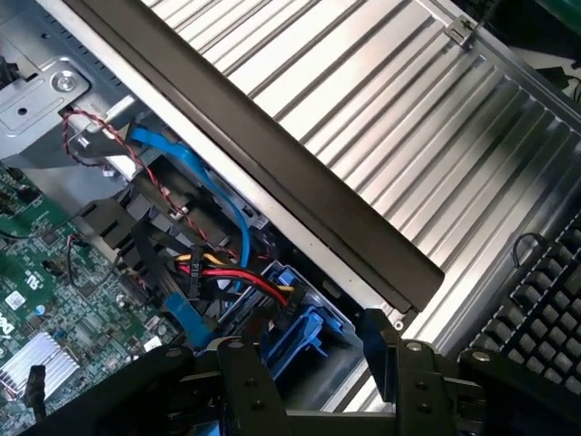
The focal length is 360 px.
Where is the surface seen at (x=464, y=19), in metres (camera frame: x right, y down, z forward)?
(0.224, -0.261, 0.455)

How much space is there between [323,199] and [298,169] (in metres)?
0.022

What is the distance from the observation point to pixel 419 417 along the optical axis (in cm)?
7.0

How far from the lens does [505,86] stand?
1.458 feet

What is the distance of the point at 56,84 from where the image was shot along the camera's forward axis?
10.56 inches

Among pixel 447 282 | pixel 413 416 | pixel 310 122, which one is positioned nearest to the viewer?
pixel 413 416

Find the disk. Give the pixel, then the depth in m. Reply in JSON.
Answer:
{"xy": [304, 331], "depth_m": 0.214}

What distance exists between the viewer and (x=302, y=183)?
196mm

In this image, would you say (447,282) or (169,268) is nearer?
(169,268)

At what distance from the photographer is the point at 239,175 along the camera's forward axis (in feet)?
0.638

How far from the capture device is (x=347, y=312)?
0.643 feet

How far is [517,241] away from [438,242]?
88 millimetres

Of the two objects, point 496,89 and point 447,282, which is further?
point 496,89

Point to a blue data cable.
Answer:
(205,176)

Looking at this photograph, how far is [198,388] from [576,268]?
0.399m

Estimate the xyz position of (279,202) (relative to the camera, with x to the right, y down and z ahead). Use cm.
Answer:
(-0.6, -1.1, 19.4)

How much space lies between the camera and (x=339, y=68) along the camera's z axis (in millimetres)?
426

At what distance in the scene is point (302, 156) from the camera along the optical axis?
201 millimetres

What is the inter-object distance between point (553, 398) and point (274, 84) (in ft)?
1.289
